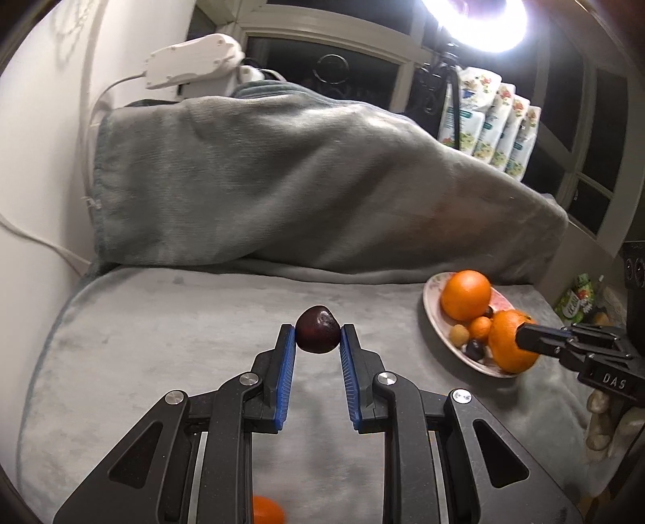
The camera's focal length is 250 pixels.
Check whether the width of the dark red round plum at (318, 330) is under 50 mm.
Yep
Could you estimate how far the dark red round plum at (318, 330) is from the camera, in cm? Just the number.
11.5
